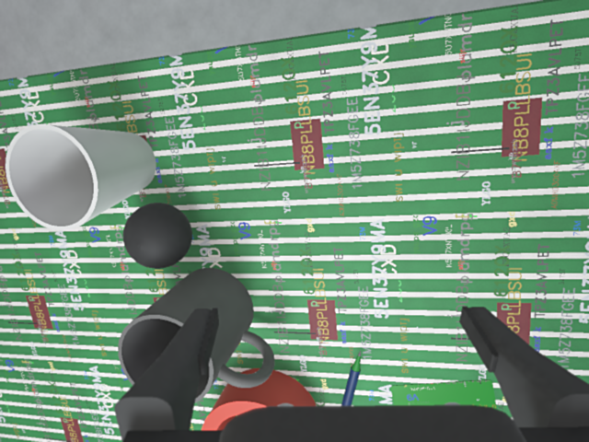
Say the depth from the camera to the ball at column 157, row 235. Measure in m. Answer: 0.329
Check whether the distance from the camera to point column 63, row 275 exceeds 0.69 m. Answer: nope
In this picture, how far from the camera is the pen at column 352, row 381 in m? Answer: 0.372
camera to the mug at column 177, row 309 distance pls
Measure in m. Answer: 0.308
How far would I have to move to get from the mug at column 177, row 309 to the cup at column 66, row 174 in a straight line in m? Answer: 0.148
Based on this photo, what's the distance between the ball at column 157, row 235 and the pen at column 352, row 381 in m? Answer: 0.213
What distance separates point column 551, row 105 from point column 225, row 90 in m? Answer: 0.242
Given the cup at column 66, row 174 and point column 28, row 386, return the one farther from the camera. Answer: point column 28, row 386
